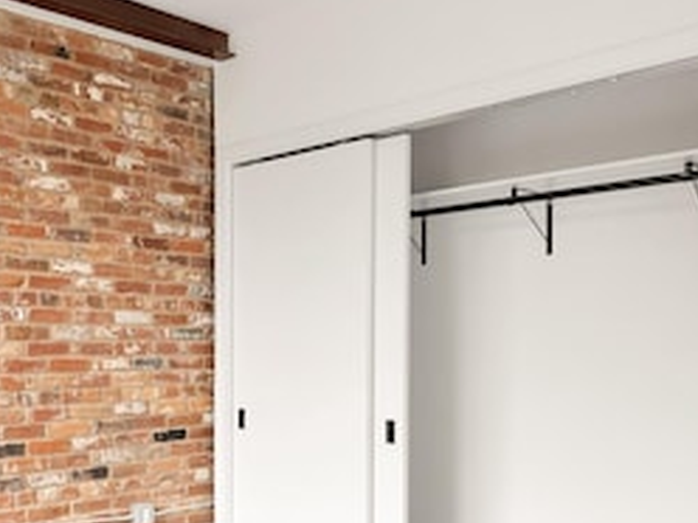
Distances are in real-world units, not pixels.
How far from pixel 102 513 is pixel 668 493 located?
2426 mm

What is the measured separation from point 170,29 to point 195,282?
1.25m

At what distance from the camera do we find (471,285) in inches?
173

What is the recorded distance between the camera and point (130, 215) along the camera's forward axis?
12.9ft

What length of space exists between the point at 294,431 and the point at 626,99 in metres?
2.03

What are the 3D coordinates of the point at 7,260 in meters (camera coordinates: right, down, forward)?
(-1.46, -0.02, 3.36)

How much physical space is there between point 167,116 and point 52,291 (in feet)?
3.75

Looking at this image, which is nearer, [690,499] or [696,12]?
[696,12]

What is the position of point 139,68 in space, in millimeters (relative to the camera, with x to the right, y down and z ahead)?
(-1037, -945, 4047)

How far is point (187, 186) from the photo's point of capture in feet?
14.0

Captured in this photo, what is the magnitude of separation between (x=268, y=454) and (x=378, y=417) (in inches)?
26.1

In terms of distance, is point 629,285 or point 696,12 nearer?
point 696,12

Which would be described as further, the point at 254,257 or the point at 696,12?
the point at 254,257

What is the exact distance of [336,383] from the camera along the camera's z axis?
388 cm

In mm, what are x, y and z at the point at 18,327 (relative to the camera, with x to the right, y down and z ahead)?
(-1425, 279, 3381)

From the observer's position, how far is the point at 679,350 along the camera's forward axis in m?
3.86

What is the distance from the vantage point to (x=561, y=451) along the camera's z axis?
13.4 feet

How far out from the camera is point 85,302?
368cm

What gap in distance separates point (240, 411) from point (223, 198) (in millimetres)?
1114

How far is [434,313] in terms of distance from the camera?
4.51 metres

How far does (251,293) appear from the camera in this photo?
423cm
